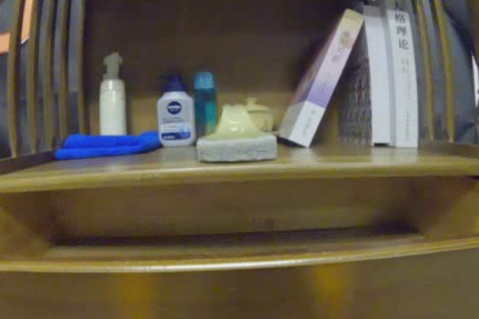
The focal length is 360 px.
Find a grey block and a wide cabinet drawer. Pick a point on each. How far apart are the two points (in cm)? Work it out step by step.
Grey block: at (237, 151), depth ~ 30.6 cm
Wide cabinet drawer: at (229, 307), depth ~ 13.1 cm
Gap in the image plane ~ 10.1 cm
Depth gap = 30.6 - 13.1 = 17.5 cm
Straight-line distance = sqrt(gap in the image plane**2 + depth gap**2) = sqrt(10.1**2 + 17.5**2) = 20.2 cm
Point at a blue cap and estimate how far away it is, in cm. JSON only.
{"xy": [176, 85], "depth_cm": 55.6}
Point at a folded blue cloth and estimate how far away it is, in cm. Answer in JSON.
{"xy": [106, 145], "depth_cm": 47.6}
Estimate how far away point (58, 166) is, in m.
0.39
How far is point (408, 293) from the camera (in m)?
0.13
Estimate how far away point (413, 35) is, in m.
0.41
